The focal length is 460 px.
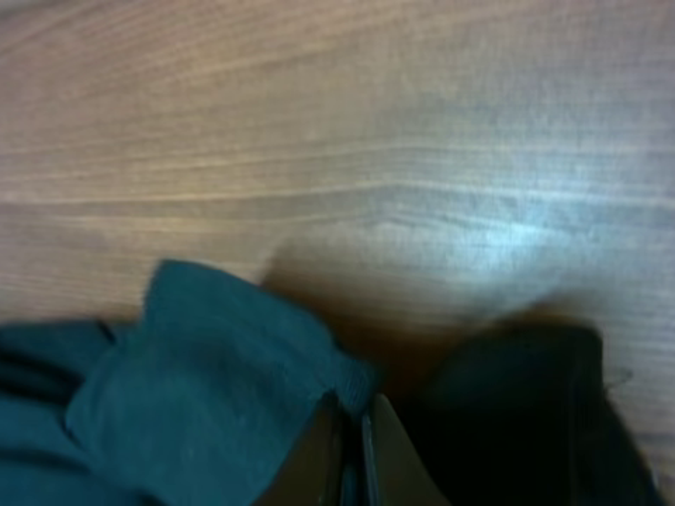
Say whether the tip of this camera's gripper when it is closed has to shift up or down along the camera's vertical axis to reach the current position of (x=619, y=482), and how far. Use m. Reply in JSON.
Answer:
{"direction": "down", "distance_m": 0.061}

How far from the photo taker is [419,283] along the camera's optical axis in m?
0.228

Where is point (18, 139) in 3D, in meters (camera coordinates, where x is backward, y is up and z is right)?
(-0.380, 0.093, -0.262)

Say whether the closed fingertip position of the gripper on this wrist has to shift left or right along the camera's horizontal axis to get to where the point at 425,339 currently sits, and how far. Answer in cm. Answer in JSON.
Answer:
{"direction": "right", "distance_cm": 4.1}

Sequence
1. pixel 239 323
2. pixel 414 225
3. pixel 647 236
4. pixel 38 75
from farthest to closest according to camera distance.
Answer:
pixel 38 75 → pixel 239 323 → pixel 414 225 → pixel 647 236

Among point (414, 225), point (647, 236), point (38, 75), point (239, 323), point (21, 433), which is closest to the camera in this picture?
point (647, 236)

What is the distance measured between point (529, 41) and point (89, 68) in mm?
312

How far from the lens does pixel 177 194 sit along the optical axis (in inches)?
11.86

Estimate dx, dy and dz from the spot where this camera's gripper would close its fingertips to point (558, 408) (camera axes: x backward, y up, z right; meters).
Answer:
(-0.093, -0.031, 0.090)

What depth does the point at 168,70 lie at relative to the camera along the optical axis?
312 mm

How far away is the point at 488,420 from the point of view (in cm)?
19.7

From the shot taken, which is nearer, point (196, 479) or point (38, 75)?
point (196, 479)

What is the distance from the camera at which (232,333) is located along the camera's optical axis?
0.253m

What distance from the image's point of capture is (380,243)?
23.8cm

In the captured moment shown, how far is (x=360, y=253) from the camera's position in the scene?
24.3cm

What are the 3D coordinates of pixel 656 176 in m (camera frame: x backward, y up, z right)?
(-0.186, 0.032, 0.134)

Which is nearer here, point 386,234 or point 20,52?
point 386,234

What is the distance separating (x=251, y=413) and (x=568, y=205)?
0.184 meters

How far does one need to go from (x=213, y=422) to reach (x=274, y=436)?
0.124ft

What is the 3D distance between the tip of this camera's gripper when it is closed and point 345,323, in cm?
15.0

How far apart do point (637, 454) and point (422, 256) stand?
0.124 metres

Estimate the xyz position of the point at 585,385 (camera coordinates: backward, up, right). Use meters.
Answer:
(-0.188, -0.056, 0.105)

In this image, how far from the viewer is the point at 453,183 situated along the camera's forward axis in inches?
8.79

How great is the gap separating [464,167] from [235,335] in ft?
0.492

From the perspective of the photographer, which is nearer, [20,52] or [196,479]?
[196,479]

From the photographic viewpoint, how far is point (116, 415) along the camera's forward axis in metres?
0.284
